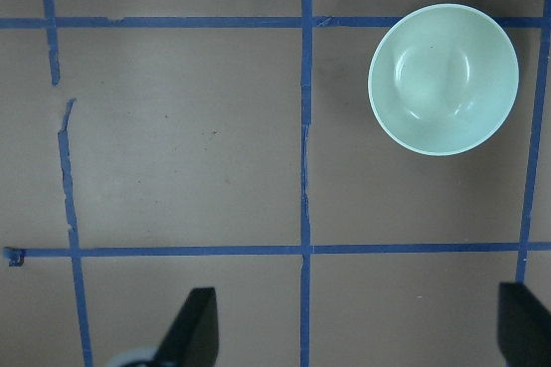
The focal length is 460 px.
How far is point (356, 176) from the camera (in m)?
0.487
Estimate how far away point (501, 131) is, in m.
0.482
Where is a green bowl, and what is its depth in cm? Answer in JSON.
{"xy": [443, 71], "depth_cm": 46.2}
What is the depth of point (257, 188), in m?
0.487
